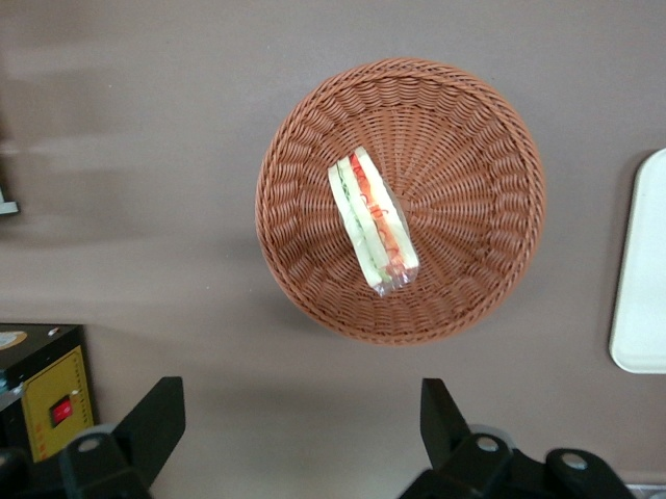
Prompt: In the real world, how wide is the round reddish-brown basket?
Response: The round reddish-brown basket: about 11.4 inches.

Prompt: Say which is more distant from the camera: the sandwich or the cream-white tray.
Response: The cream-white tray.

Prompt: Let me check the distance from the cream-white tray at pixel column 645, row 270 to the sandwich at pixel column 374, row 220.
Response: Roughly 13.4 inches in a straight line.

